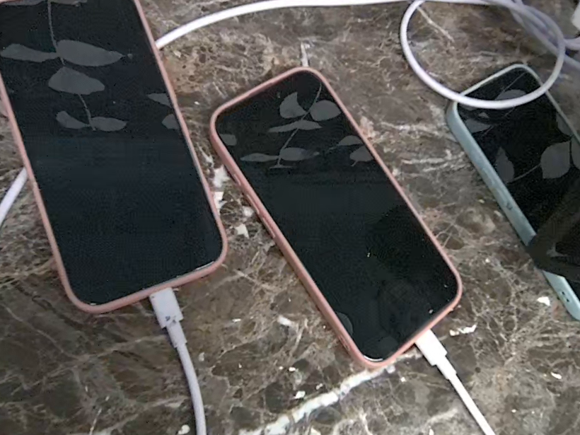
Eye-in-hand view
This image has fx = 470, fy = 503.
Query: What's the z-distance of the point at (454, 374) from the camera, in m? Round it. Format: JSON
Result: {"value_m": 0.24}
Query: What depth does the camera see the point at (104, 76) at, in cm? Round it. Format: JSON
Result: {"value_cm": 24}
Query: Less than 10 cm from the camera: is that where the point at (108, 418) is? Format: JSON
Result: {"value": false}
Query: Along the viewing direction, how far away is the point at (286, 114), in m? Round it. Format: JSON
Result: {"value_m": 0.26}
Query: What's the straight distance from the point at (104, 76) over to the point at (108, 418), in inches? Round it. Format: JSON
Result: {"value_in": 6}
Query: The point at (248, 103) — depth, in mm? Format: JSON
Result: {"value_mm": 260}
